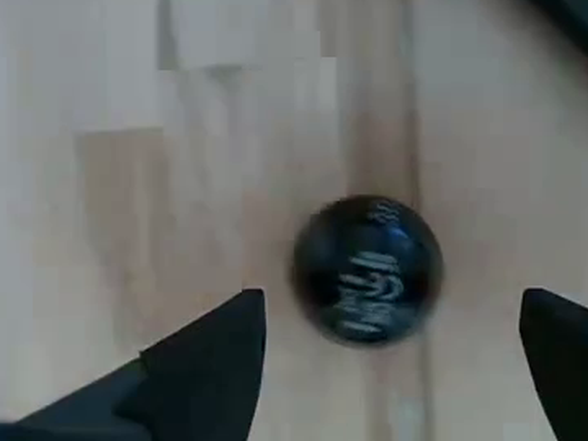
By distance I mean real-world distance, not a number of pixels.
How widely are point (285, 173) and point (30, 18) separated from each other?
7.1cm

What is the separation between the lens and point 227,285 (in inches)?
5.25

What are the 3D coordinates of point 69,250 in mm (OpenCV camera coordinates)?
(-55, 8, 136)

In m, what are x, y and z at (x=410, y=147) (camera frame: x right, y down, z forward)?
(0.029, -0.018, 0.127)

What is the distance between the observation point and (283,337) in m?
0.133

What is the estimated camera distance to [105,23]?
0.132 m

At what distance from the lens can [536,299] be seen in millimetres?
96

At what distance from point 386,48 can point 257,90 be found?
0.108ft

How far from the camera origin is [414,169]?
0.418 ft

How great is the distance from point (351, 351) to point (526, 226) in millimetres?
54

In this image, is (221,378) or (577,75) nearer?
(221,378)

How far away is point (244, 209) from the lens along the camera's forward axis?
13.2cm

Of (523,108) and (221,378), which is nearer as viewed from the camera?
(221,378)

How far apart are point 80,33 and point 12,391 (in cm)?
9.0

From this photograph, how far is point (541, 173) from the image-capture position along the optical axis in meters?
0.124

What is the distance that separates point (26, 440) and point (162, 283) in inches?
3.75

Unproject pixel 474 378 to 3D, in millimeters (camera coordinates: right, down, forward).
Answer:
(46, 40, 129)

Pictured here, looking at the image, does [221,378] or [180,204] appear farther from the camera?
[180,204]

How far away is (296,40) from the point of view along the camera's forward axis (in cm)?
12.8

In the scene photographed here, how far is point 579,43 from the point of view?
0.112 metres
